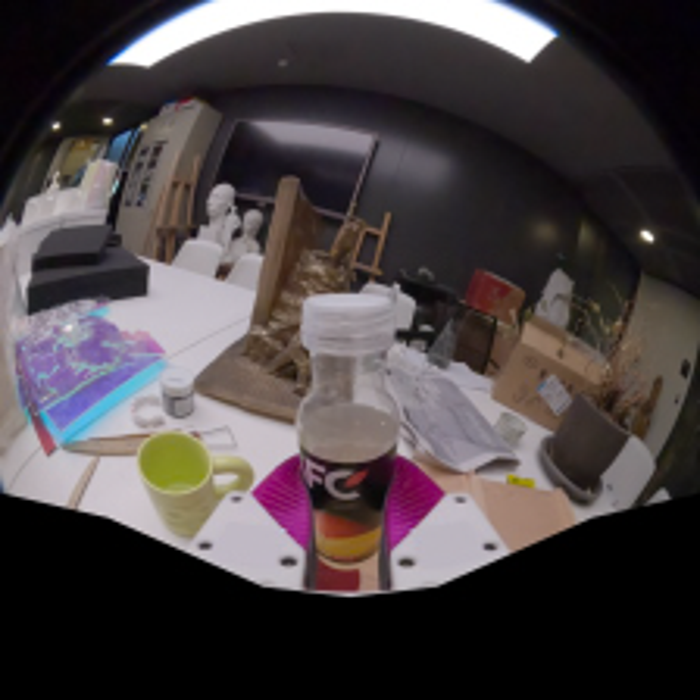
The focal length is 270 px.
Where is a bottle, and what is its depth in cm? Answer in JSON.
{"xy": [348, 420], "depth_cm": 9.9}
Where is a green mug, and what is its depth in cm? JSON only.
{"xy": [176, 470], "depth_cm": 23.2}
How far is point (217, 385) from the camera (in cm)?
41.1
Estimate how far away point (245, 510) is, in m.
0.08
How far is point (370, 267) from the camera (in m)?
2.32
